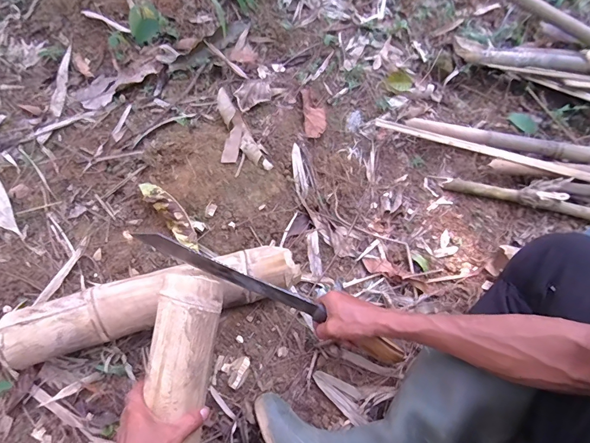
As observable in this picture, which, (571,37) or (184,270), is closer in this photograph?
(184,270)

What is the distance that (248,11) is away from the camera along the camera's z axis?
91.7 centimetres

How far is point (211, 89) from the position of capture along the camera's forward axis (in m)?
0.811

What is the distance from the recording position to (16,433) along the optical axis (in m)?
0.564

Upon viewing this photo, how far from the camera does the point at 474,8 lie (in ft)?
3.169

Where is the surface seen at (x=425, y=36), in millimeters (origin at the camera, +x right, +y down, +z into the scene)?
(331, -469, 924)

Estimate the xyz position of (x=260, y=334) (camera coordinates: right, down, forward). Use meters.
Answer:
(-0.059, 0.188, 0.609)

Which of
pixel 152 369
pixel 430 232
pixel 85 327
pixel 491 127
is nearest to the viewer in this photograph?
pixel 152 369

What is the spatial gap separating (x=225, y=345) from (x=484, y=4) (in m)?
1.068

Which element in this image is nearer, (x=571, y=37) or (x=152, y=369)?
(x=152, y=369)

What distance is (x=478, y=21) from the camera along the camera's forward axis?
956mm

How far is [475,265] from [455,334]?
0.282m

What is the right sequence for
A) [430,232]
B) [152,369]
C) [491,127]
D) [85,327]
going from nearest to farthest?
1. [152,369]
2. [85,327]
3. [430,232]
4. [491,127]

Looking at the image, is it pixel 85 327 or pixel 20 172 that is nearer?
pixel 85 327

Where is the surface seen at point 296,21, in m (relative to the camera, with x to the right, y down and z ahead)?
(0.003, -0.510, 0.930)

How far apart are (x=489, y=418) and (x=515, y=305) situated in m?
0.143

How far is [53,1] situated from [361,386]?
1.088 meters

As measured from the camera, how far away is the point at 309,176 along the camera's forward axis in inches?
29.30

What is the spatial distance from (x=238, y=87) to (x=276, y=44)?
6.64 inches

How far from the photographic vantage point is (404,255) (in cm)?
67.6

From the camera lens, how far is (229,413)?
55.7 centimetres

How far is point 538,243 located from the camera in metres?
0.491

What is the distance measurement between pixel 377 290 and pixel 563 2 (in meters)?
1.010
